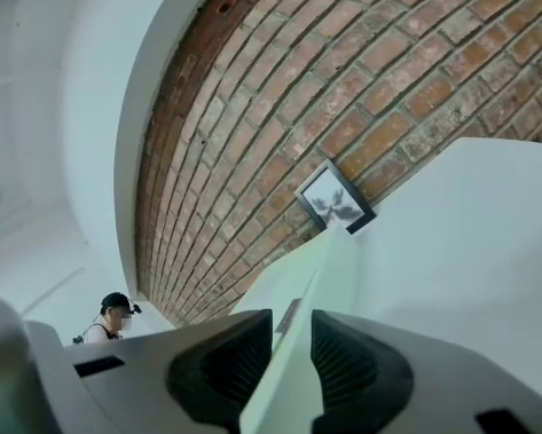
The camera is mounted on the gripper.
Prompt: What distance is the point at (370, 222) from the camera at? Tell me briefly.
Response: Approximately 28.9 centimeters.

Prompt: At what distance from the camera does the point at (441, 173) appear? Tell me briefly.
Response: 19.9 centimeters or so.

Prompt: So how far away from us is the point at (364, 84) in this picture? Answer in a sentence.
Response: It's about 25.9 centimeters away.

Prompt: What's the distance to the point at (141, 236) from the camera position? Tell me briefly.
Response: 94.8 centimeters, roughly.

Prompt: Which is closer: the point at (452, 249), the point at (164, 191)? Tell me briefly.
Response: Looks like the point at (452, 249).

